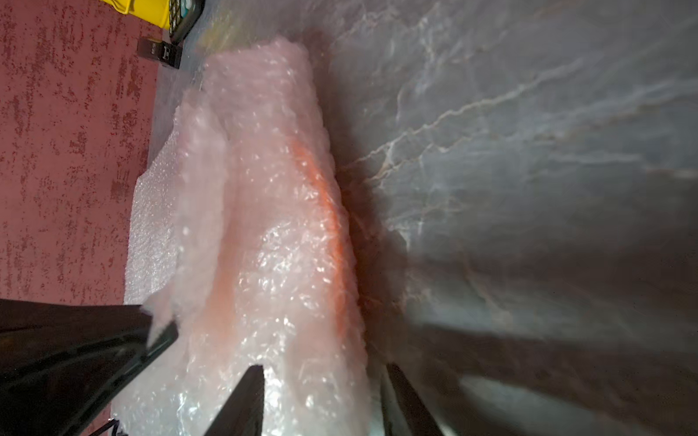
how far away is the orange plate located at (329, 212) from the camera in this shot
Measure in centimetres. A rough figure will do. about 12 centimetres
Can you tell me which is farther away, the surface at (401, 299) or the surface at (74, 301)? the surface at (74, 301)
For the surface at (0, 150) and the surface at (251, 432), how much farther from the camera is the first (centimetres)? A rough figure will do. about 37 centimetres
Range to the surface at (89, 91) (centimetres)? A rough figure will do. about 53 centimetres
